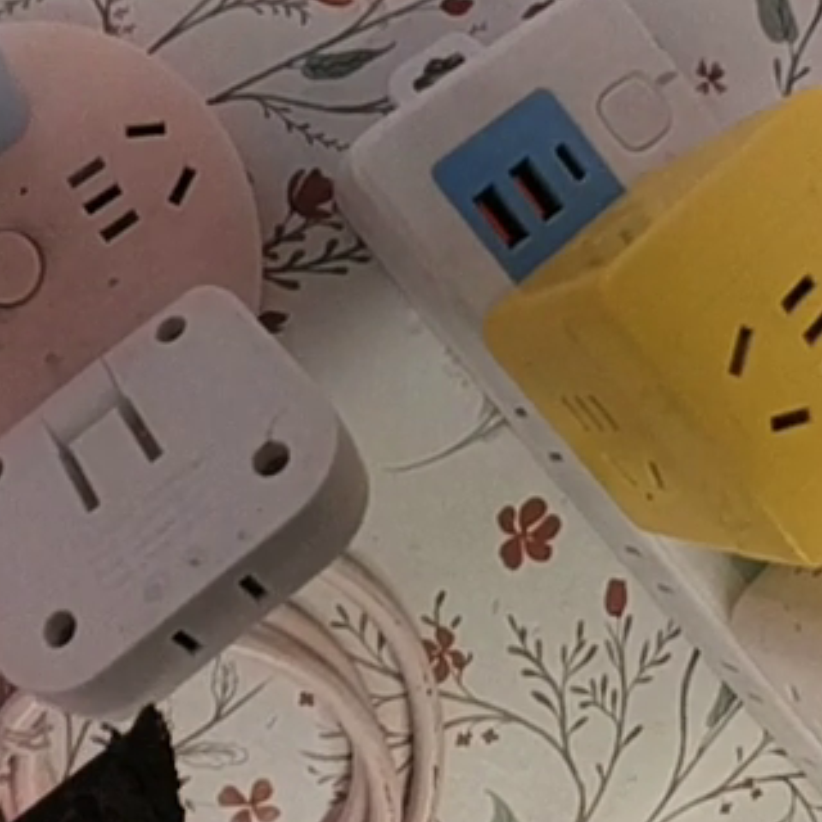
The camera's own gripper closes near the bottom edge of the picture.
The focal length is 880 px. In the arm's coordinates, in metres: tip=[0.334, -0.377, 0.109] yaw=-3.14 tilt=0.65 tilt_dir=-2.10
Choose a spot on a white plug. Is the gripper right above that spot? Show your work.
White plug: at (188, 479)
Spot straight below the gripper: (372, 622)
Gap right in the picture ≈ -0.038 m
Gap up in the picture ≈ 0.035 m
Picture right, in the arm's axes = (cos(yaw), sin(yaw)) = (cos(-3.14), sin(-3.14)) = (-1.000, -0.002)
Picture up, in the arm's axes = (-sin(yaw), cos(yaw)) = (0.002, -1.000)
Move = gap right · picture right + gap up · picture up = -0.038 · (-1.000, -0.002) + 0.035 · (0.002, -1.000) = (0.038, -0.035) m
Target = tip + move = (0.334, -0.377) + (0.038, -0.035) = (0.372, -0.412) m
Length of the move = √(0.038² + (-0.035)²) = 0.052 m
Lined up (within 0.02 m)? 0.052 ≥ 0.02, so no
